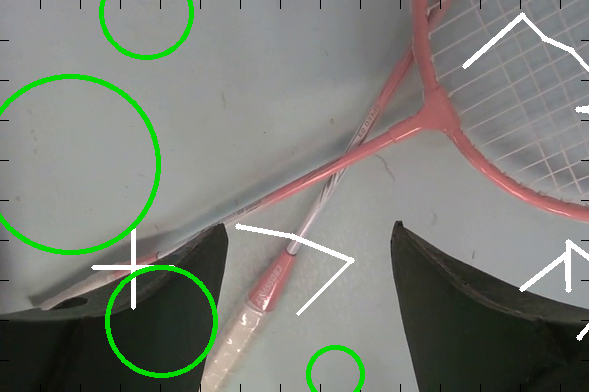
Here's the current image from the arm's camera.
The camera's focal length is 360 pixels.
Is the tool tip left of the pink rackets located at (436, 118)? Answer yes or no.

yes

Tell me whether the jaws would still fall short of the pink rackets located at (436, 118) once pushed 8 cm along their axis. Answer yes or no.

no

